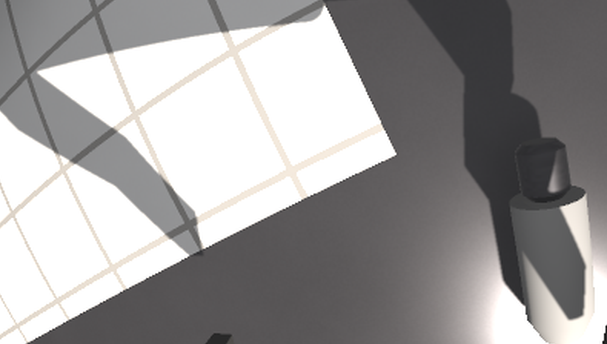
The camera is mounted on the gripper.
What's the distance from my viewpoint to the plug at (552, 243) in cm? Tell me briefly. -> Along the camera's viewing axis, the plug at (552, 243) is 8.8 cm out.
What's the distance from my viewpoint to the surface at (111, 200) in cm? Tell me briefly. -> Along the camera's viewing axis, the surface at (111, 200) is 13.2 cm out.
What's the distance from my viewpoint to the surface at (102, 291) in cm? Tell me briefly. -> Along the camera's viewing axis, the surface at (102, 291) is 14.0 cm out.
What's the distance from my viewpoint to the surface at (507, 183) in cm? Tell me briefly. -> Along the camera's viewing axis, the surface at (507, 183) is 10.6 cm out.
What's the distance from my viewpoint to the surface at (395, 45) in cm? Tell me briefly. -> Along the camera's viewing axis, the surface at (395, 45) is 10.6 cm out.
